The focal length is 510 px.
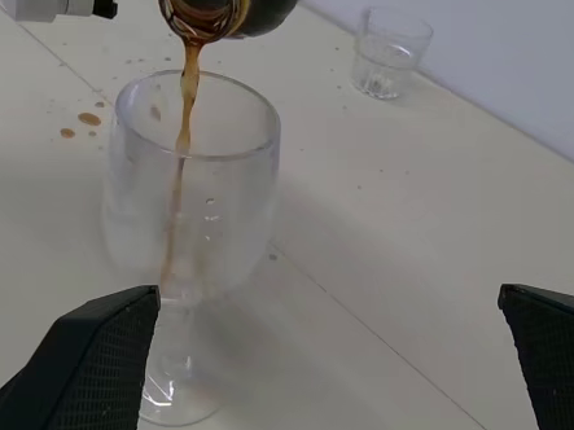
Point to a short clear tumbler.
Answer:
(389, 52)

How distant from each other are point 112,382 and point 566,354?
0.233 ft

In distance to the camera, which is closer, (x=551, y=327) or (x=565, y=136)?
(x=551, y=327)

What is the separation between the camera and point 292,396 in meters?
0.304

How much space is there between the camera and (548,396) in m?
0.085

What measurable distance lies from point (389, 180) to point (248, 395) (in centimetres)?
26.5

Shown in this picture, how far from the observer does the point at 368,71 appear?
0.593 meters

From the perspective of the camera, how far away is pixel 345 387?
0.317 metres

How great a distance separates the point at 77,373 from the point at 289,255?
1.074 feet

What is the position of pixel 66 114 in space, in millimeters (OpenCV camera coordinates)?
(-197, -89, 457)

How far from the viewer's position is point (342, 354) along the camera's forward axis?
0.335 metres

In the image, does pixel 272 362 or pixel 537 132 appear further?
pixel 537 132

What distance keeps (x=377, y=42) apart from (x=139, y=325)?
55.7cm

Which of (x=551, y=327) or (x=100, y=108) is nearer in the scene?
(x=551, y=327)

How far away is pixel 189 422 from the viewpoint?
0.277 meters

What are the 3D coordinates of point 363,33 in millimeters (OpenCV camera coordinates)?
(86, -206, 596)

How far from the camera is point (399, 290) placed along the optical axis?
389 mm

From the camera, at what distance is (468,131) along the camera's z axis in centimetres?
59.2
